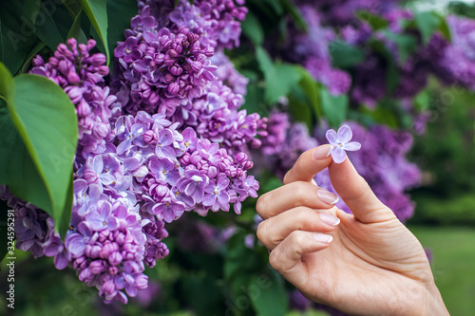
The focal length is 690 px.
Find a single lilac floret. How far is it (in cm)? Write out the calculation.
Position in the image: (341, 143)
Edge pixels: (341, 126), (341, 162)
Size in the image = 162 − 126 = 36 px
Physical size ≈ 2.0 cm
Depth = focal length × physical size ÷ size in the image = 690 × 2.0 ÷ 36 = 38.3 cm
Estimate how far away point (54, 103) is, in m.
0.32
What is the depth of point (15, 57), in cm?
37.7
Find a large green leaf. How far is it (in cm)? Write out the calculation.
Position in the image: (46, 136)
Edge pixels: (34, 75), (59, 223)
Size in the image = √((59 − 34)² + (223 − 75)²) = 150 px
Physical size ≈ 6.8 cm
Depth = focal length × physical size ÷ size in the image = 690 × 6.8 ÷ 150 = 31.3 cm
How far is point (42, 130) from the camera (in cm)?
30.8
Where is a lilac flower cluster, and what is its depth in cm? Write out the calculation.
Position in the image: (82, 87)
Edge pixels: (63, 44), (103, 145)
Size in the image = √((103 − 63)² + (145 − 44)²) = 109 px
Physical size ≈ 5.5 cm
Depth = focal length × physical size ÷ size in the image = 690 × 5.5 ÷ 109 = 34.8 cm
